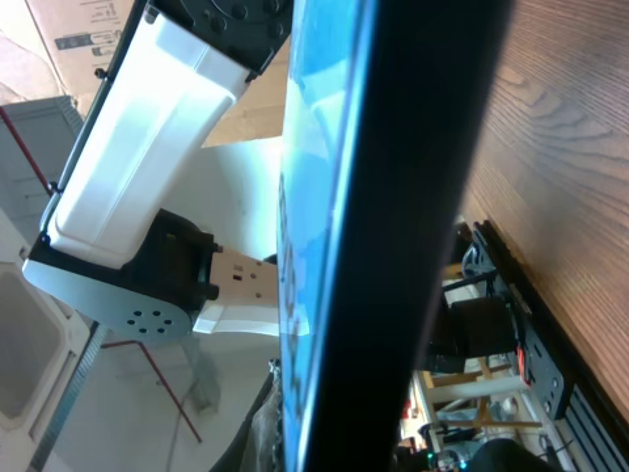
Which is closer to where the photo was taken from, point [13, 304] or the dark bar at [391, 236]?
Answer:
Looks like the dark bar at [391, 236].
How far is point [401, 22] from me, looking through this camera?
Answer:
The camera is 0.1 ft from point [401, 22].
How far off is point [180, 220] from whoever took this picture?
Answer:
The camera is 1.1 ft from point [180, 220].
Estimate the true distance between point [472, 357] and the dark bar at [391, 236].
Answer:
About 1.5 ft, straight-line.
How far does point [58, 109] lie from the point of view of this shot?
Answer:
Point [58, 109] sits about 9.9 ft away.
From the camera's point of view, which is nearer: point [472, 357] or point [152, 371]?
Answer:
Should be point [472, 357].
